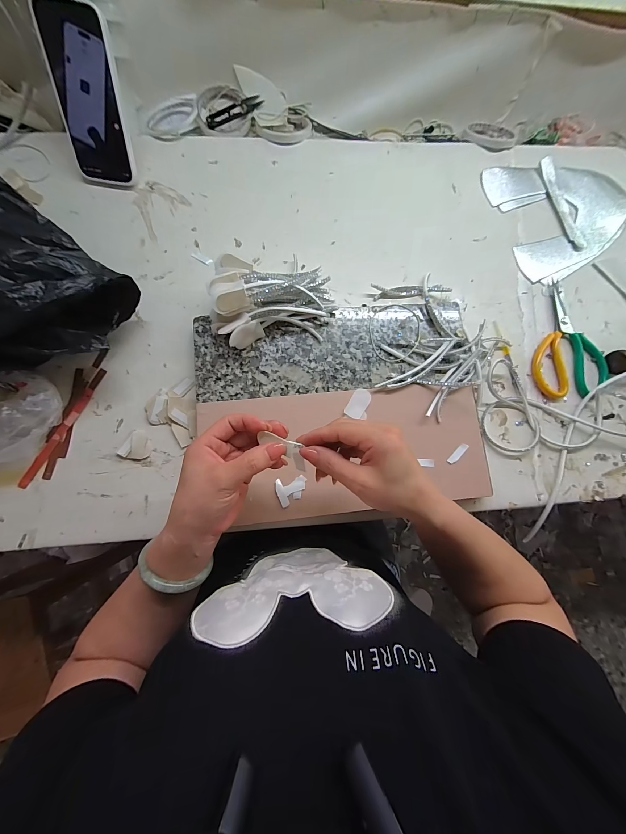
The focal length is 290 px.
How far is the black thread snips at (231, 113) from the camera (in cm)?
48.2
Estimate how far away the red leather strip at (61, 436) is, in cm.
38.1
